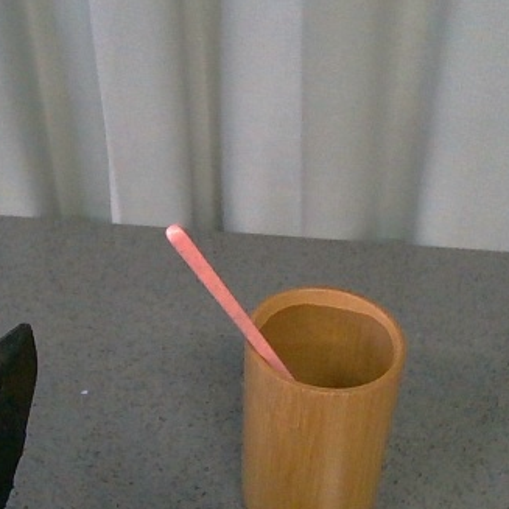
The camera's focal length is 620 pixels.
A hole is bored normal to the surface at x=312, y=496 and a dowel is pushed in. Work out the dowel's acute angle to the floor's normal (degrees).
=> 90
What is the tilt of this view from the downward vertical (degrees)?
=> 55
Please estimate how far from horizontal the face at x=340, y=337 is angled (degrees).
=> 90
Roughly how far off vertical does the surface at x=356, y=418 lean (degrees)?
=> 1
